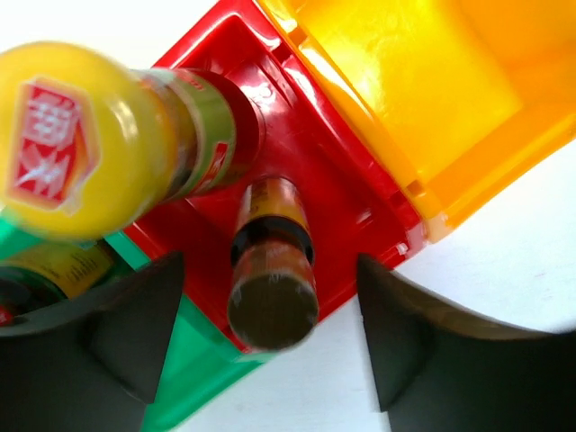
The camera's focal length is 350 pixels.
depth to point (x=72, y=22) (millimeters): 225
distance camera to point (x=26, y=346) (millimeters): 58
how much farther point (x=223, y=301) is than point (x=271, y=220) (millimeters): 48
